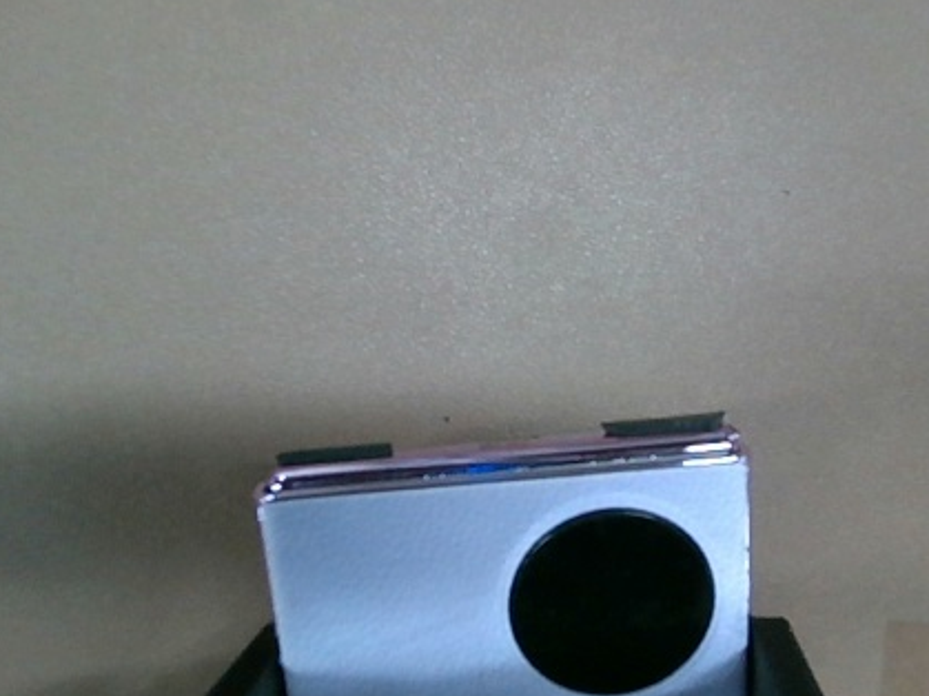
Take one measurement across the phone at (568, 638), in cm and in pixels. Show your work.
Actual size ≈ 7.1 cm
Endpoints: (283, 656), (745, 627)
Size in the image = √((745 − 283)² + (656 − 627)²) = 463 px
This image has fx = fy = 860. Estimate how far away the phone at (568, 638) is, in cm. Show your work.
Distance = focal length × actual size ÷ size in the image = 860 × 7.1 ÷ 463 = 13.2 cm
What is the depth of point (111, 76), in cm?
15.7
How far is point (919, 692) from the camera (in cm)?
19.0
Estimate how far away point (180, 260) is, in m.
0.159
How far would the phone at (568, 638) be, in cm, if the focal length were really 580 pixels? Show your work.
Distance = focal length × actual size ÷ size in the image = 580 × 7.1 ÷ 463 = 8.9 cm
